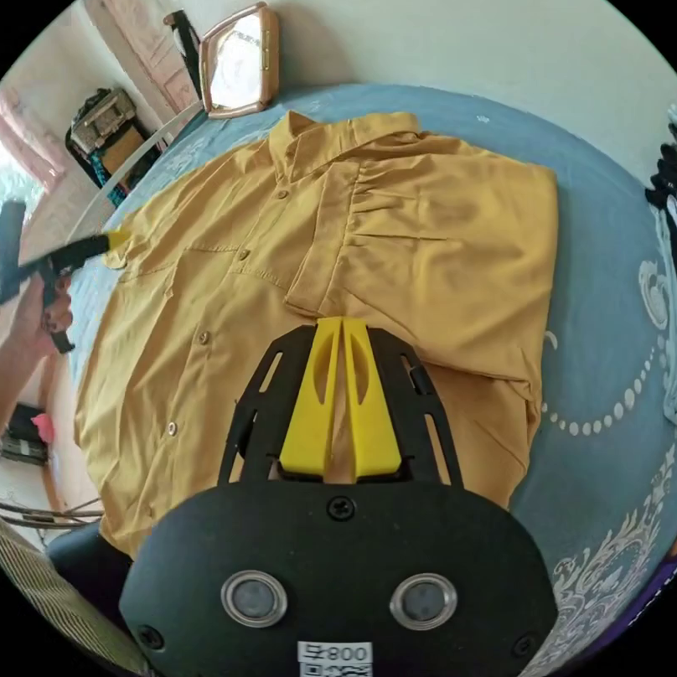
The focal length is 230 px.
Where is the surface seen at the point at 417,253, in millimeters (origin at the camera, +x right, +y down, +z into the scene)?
(69, -73, 189)

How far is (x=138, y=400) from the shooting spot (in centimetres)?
22.9

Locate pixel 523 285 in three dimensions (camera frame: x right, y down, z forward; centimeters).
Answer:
(15.5, -4.3, 15.7)

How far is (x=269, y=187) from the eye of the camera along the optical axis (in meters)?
0.281

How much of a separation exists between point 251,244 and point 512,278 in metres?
0.276

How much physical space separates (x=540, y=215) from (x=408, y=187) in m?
0.145

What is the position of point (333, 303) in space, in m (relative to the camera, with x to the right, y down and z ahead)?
(-0.005, -0.029, 0.194)

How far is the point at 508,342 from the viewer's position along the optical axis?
0.149 m

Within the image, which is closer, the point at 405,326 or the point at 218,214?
the point at 405,326

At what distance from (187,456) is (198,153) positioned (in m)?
0.704

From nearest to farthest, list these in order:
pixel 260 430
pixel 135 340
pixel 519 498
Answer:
pixel 260 430 < pixel 519 498 < pixel 135 340

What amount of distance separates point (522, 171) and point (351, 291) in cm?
25.9

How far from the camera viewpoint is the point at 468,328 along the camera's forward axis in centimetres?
16.0

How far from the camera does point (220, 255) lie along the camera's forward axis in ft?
0.883

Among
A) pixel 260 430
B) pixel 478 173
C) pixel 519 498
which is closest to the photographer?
pixel 260 430

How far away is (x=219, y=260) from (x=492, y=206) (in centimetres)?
32.2

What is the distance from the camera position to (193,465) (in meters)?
0.189

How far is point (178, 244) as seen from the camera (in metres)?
0.305

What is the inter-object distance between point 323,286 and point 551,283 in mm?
207

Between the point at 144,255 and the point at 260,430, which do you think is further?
the point at 144,255

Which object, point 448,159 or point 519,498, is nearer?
point 519,498

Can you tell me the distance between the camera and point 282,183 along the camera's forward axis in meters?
0.276

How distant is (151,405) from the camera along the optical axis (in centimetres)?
22.5
